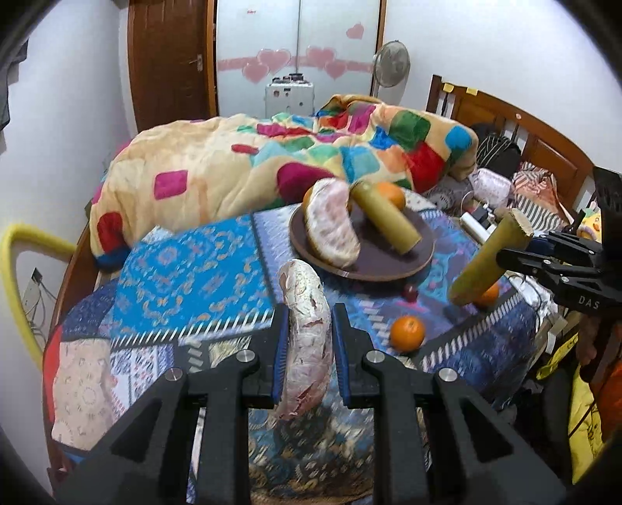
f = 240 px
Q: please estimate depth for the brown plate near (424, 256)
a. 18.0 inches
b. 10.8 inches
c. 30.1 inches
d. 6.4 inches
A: b.
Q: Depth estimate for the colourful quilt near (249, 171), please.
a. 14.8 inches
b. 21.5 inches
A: b.
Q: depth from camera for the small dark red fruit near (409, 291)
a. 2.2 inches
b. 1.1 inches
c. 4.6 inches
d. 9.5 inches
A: d.
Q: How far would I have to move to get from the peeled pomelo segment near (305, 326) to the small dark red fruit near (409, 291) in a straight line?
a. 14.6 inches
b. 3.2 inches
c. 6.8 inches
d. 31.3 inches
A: c.
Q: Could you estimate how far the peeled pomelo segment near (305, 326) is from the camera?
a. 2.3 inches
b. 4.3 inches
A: b.
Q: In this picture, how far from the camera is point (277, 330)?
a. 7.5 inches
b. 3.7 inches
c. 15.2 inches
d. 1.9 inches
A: b.
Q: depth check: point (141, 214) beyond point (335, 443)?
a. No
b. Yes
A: b.
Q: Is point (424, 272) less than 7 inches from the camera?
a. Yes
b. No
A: b.
